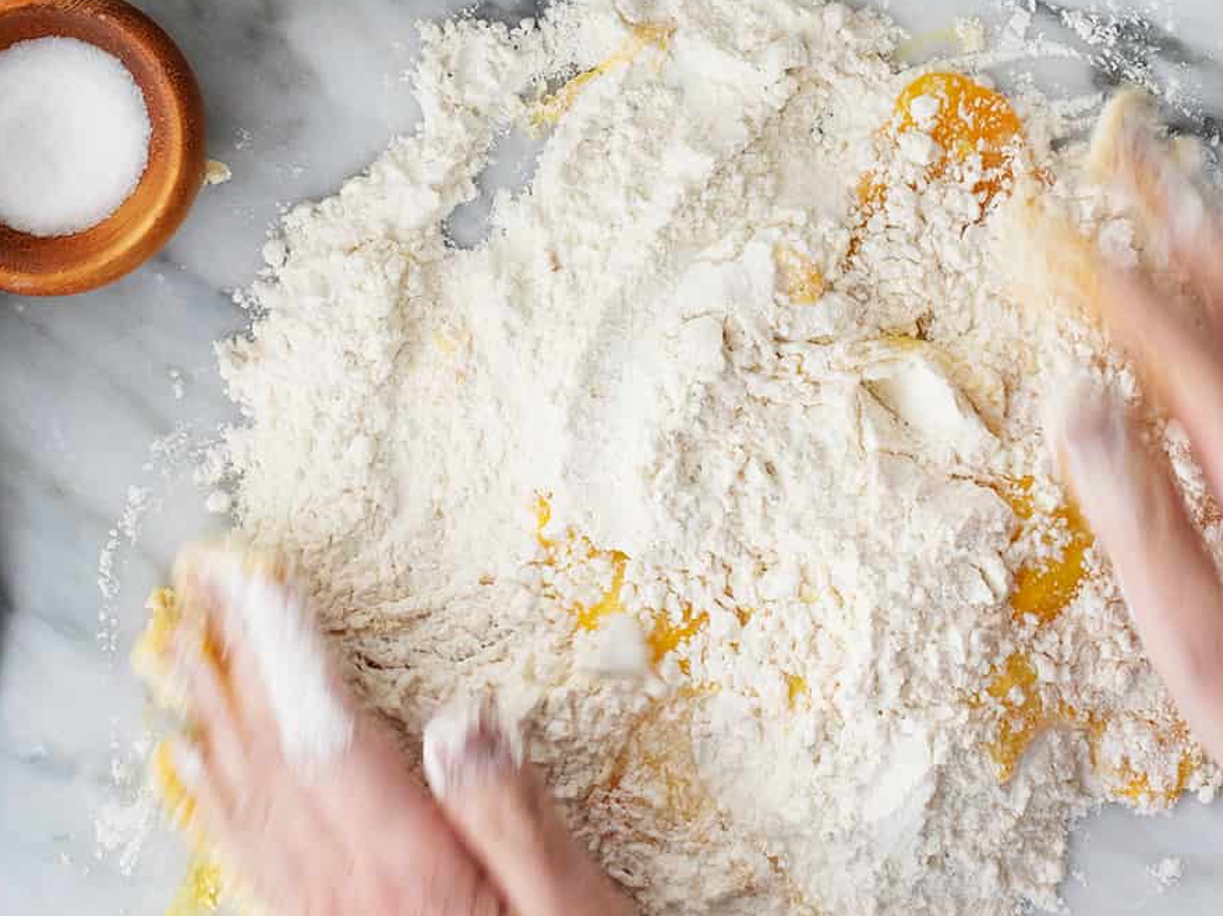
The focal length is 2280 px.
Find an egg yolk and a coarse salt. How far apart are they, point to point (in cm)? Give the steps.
Egg yolk: at (964, 126), depth ≈ 55.1 cm
Coarse salt: at (53, 134), depth ≈ 54.6 cm
Gap across the image ≈ 21.9 cm
Depth gap = 55.1 - 54.6 = 0.5 cm
Distance = √(gap across the image² + depth gap²) = √(21.9² + 0.5²) = 21.9 cm
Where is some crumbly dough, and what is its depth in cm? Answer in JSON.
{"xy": [714, 480], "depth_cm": 52.8}
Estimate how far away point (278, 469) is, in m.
0.557
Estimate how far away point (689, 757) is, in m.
0.538
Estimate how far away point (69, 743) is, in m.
0.580
